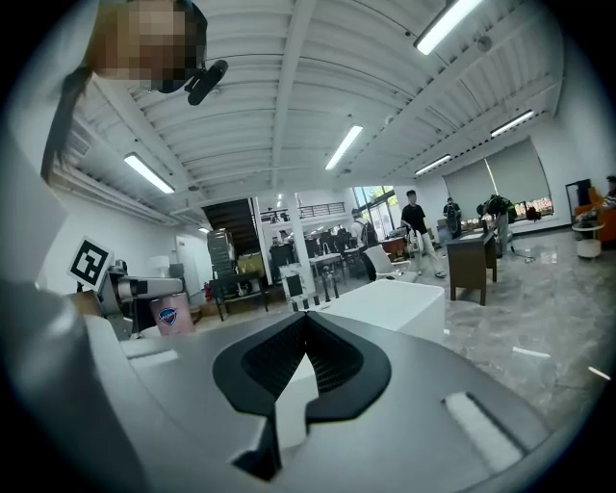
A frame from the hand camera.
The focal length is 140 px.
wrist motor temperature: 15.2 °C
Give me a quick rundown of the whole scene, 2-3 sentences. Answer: It's a wide fisheye view of a bright indoor workspace with a white beamed ceiling, strip lights and a shiny grey floor. Several people are standing around in the background among desks and chairs, and someone with a blurred face is close by at the upper left. A black-and-white square marker and a pink container are on the left, with the gripper in the foreground.
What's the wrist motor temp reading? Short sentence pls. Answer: The wrist motor temperature reads 15.2 °C.
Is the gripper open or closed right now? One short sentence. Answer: The black fingers look closed, with their tips together.
Which one is farther, camera-wise: pixel <197, 208> or pixel <208, 143>? Answer: pixel <197, 208>
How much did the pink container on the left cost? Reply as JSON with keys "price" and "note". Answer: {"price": null, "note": "can't tell the price from a photo"}
